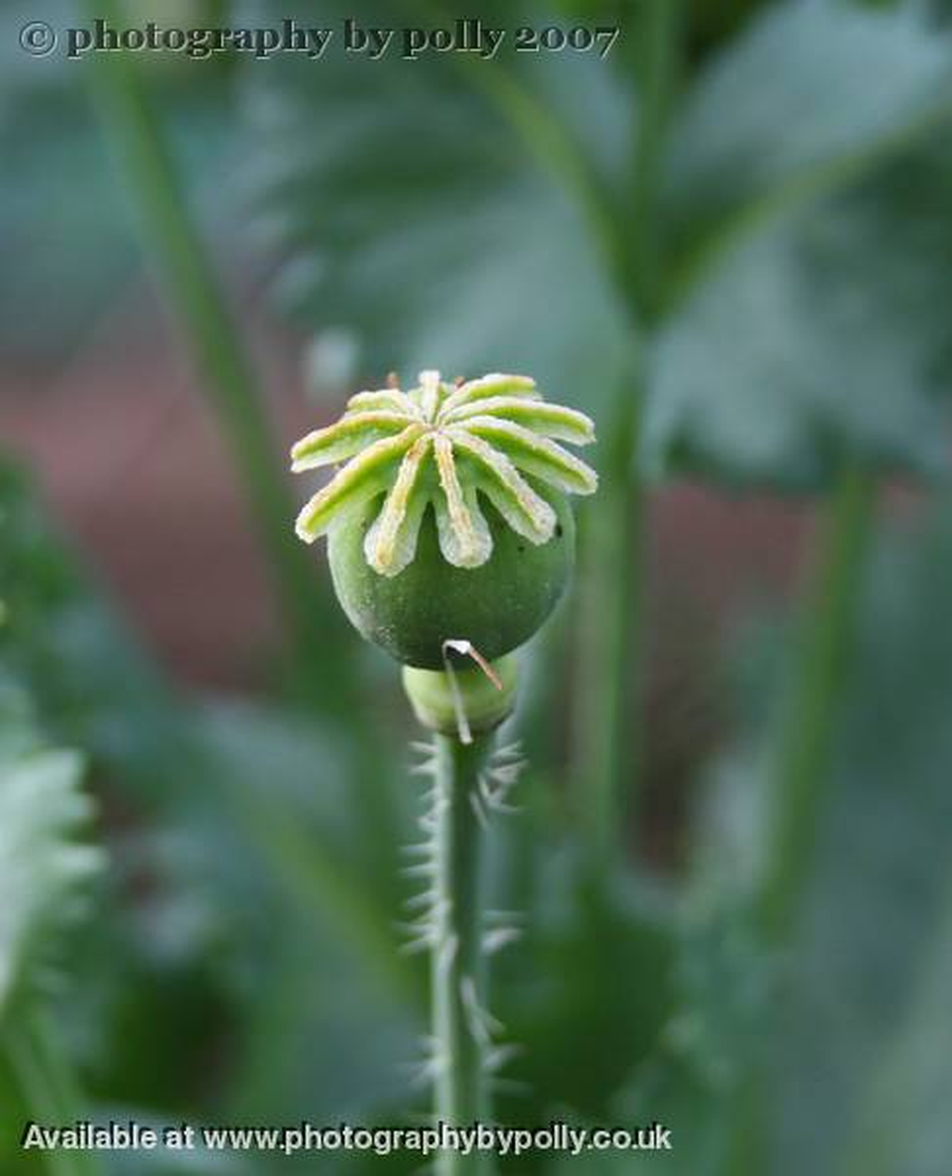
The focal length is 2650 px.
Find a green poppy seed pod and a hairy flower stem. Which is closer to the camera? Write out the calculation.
Green poppy seed pod: at (449, 514), depth ≈ 20.5 cm
Hairy flower stem: at (459, 947), depth ≈ 23.5 cm
Compare the depths: 20.5 < 23.5
Closer: green poppy seed pod
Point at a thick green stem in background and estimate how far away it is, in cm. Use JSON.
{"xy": [815, 698], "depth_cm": 42.6}
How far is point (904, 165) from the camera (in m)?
0.393
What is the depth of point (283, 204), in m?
0.402
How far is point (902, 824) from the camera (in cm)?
49.2
